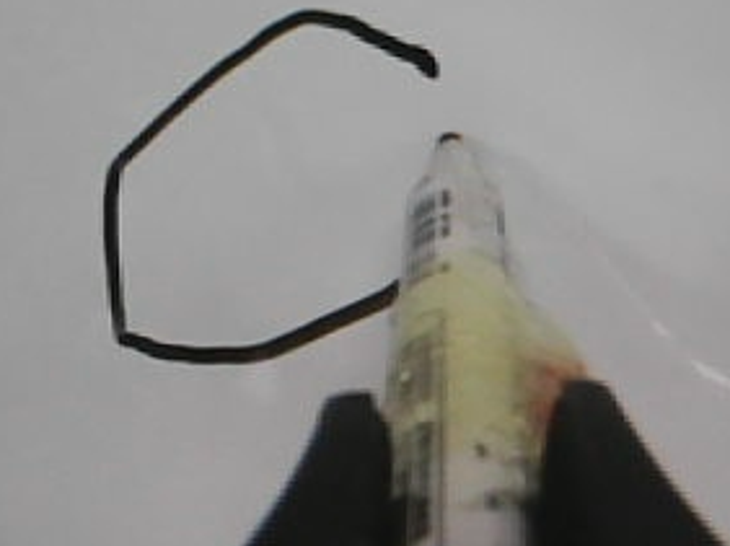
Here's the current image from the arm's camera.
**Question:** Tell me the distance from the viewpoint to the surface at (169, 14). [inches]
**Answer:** about 9.5 in

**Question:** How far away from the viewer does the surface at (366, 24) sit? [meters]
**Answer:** about 0.222 m

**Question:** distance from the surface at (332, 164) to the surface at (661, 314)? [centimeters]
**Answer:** about 6.4 cm

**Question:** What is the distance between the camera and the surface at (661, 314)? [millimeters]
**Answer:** about 194 mm

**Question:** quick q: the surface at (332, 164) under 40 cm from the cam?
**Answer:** yes

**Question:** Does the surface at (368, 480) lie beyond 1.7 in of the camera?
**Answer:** yes

